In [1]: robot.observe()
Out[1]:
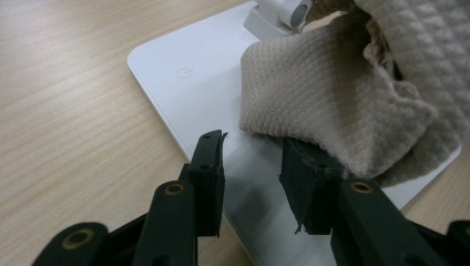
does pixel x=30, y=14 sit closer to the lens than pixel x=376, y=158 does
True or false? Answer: False
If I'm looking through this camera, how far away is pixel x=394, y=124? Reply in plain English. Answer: Measured from the camera, pixel x=394, y=124 is 0.066 metres away.
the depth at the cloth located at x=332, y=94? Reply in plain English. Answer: In camera coordinates, the cloth located at x=332, y=94 has a depth of 0.082 metres.
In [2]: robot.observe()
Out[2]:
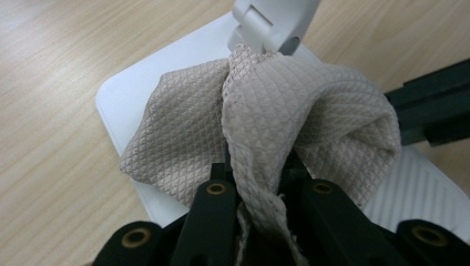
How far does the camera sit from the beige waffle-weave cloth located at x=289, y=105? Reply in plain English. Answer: The beige waffle-weave cloth located at x=289, y=105 lies at roughly 0.071 metres from the camera.
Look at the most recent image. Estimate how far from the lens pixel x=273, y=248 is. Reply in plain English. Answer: Pixel x=273, y=248 has a depth from the camera of 0.070 metres.
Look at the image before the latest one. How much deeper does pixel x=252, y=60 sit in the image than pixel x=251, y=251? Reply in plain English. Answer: Along the viewing axis, pixel x=252, y=60 lies beyond pixel x=251, y=251 by 0.023 metres.
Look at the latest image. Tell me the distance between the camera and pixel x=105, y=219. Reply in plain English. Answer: From the lens, pixel x=105, y=219 is about 0.126 metres away.
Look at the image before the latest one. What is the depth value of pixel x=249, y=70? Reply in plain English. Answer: The distance between the lens and pixel x=249, y=70 is 0.115 metres.
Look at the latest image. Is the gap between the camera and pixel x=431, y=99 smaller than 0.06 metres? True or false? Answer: False
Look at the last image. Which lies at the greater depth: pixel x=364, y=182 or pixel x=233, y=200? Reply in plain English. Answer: Of the pair pixel x=364, y=182 and pixel x=233, y=200, the one farther out is pixel x=364, y=182.
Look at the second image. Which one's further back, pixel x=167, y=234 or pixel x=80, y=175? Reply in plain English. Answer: Looking at pixel x=167, y=234 and pixel x=80, y=175, the one further back is pixel x=80, y=175.
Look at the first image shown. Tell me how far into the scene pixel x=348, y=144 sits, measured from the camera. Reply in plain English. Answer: Pixel x=348, y=144 appears at a camera distance of 0.078 metres.
